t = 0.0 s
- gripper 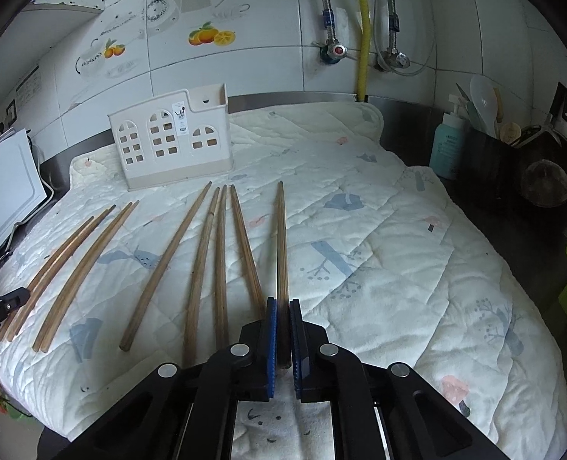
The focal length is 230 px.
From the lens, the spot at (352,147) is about 436 mm away.
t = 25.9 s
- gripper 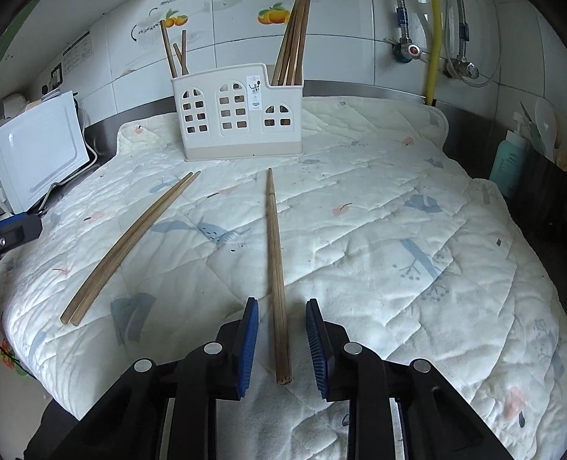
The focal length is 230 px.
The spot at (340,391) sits 61 mm from the camera.
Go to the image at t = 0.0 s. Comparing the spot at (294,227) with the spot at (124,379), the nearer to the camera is the spot at (124,379).
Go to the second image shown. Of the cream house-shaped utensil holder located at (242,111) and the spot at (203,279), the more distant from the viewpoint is the cream house-shaped utensil holder located at (242,111).
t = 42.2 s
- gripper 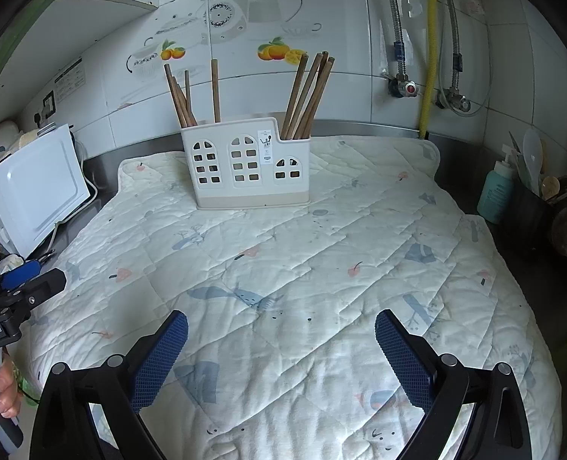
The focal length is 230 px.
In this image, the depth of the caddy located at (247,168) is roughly 338 mm.
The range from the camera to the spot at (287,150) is 326 mm.
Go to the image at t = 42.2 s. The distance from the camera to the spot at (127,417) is 33 mm.
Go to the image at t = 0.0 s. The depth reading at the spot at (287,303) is 134 mm.
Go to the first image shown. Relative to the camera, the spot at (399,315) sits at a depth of 130 mm.
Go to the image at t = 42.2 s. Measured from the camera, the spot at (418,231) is 299 mm away.
